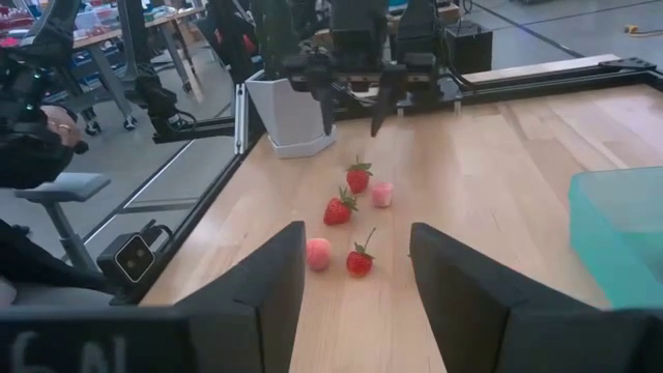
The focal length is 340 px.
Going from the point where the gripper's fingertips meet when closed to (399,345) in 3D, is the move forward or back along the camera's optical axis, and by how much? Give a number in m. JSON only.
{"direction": "forward", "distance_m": 0.167}

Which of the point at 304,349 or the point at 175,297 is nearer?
the point at 304,349

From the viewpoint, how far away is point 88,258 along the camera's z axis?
1025 millimetres

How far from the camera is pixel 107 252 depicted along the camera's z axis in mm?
378

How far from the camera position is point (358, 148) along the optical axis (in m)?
0.593

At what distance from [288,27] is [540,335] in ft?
1.827

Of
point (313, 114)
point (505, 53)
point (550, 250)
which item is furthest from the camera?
point (505, 53)

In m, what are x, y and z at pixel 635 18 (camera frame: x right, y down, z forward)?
(2.942, -1.619, 3.213)

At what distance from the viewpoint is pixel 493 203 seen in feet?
1.317

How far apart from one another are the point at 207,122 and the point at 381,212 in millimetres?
573

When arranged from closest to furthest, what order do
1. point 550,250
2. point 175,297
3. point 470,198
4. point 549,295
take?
point 549,295 < point 550,250 < point 175,297 < point 470,198

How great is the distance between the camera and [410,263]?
0.349 m

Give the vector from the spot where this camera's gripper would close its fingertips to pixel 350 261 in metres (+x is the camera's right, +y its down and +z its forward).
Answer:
(0.010, 0.060, 0.240)

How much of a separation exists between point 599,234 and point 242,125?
0.607 meters

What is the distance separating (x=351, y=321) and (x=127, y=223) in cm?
243.9

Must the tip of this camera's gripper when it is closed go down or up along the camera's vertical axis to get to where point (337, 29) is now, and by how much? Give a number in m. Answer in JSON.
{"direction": "up", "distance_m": 0.190}

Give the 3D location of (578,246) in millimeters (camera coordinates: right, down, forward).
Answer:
(230, 56, 308)

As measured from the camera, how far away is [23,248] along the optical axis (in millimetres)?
748

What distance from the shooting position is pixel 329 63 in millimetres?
401

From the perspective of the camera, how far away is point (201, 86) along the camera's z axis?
4683 millimetres

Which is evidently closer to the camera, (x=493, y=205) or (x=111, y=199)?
(x=493, y=205)

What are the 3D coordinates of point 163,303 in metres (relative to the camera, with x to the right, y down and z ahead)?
(-0.187, 0.131, 0.371)

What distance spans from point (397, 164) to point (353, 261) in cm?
22.3

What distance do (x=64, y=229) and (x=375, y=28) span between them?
3.441 ft

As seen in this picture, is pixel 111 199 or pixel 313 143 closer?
pixel 313 143

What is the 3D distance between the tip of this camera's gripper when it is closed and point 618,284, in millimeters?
259

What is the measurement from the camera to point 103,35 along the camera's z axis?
3448 millimetres
